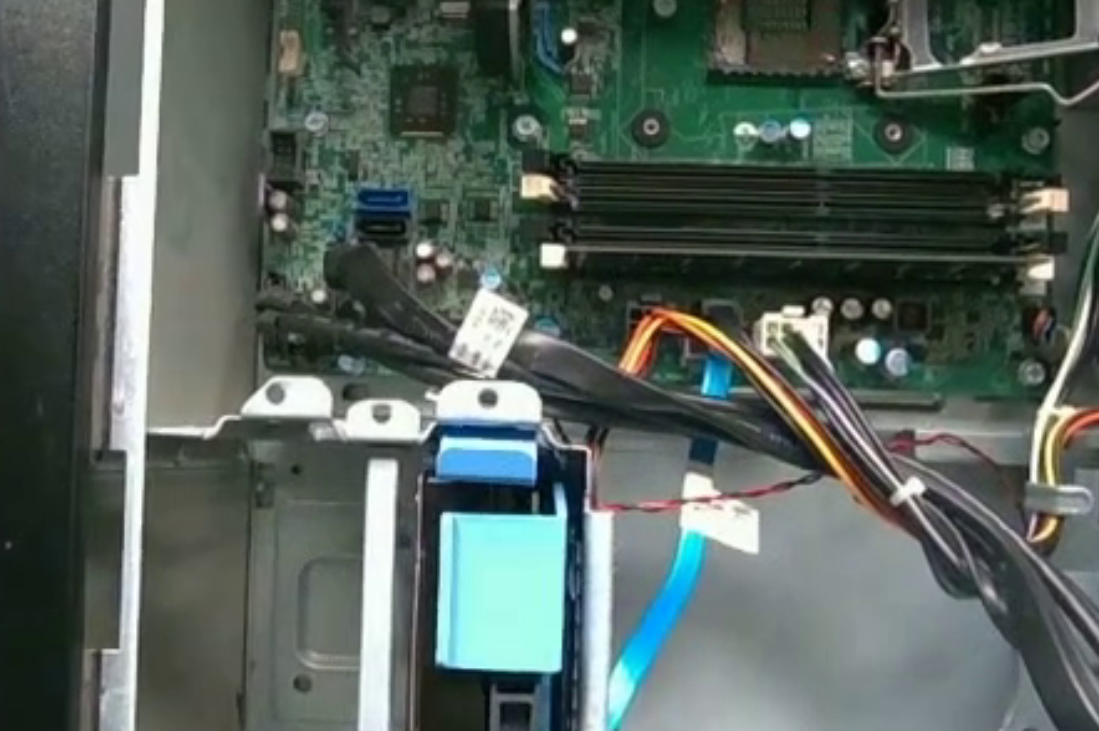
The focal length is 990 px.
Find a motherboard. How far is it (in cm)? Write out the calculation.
Location: (734, 68)
Endpoints: (273, 64), (1058, 110)
Span in pixels = √((1058 - 273)² + (110 - 64)²) = 786 px
Real span ≈ 24.3 cm
Depth = focal length × real span / span in pixels = 990 × 24.3 / 786 = 30.6 cm
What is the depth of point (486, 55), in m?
0.272
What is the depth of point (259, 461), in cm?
32.4
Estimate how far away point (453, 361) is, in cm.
24.6
